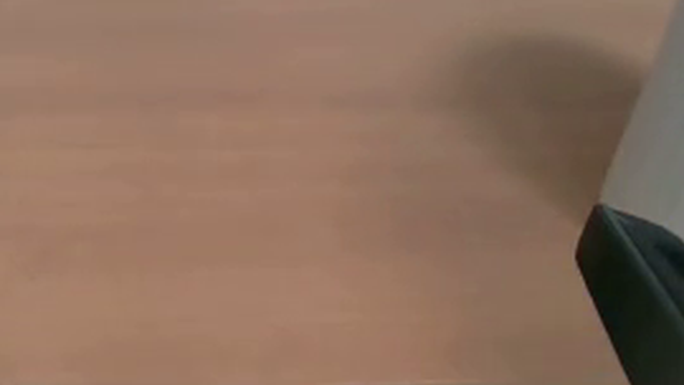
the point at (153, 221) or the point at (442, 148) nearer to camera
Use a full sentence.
Of the point at (153, 221) and the point at (442, 148), the camera is closer to the point at (153, 221).

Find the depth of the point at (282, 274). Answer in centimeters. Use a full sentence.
The camera is separated from the point at (282, 274) by 48.0 cm.

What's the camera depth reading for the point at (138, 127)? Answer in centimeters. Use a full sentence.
Along the camera's viewing axis, the point at (138, 127) is 58.0 cm out.

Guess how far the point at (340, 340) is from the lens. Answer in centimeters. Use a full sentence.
The z-distance from the camera to the point at (340, 340) is 44.6 cm.

